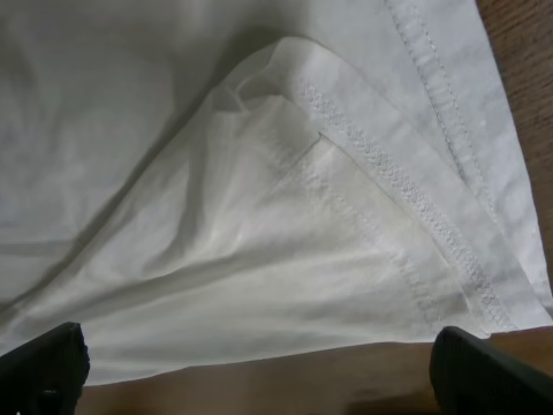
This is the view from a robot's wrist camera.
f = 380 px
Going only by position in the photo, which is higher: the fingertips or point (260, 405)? The fingertips.
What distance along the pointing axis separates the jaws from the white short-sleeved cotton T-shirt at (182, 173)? About 8.9 centimeters.
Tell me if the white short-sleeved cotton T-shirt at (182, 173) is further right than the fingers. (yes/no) No.
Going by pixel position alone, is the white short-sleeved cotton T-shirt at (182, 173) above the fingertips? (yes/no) Yes.
